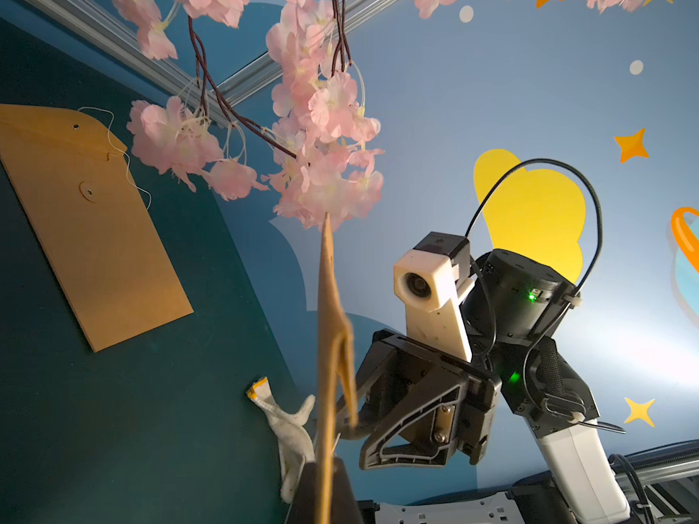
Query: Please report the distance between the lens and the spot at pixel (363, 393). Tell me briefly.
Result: From the viewpoint of this photo, the spot at pixel (363, 393) is 22.5 centimeters away.
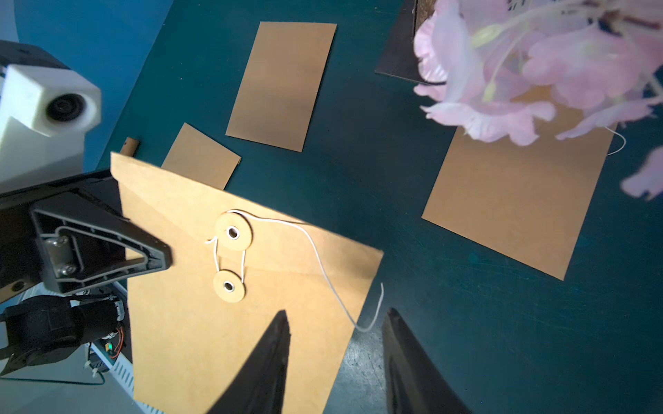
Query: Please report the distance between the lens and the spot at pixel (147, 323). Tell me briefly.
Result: From the viewpoint of this photo, the spot at pixel (147, 323) is 18.7 centimeters away.
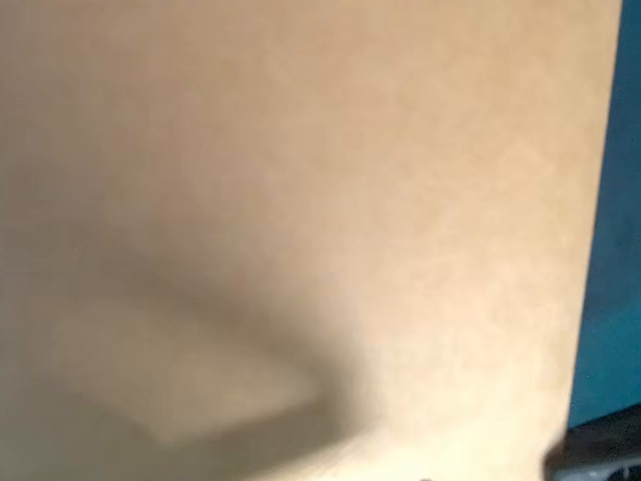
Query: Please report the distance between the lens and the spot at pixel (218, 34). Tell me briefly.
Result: From the viewpoint of this photo, the spot at pixel (218, 34) is 9.0 centimeters away.
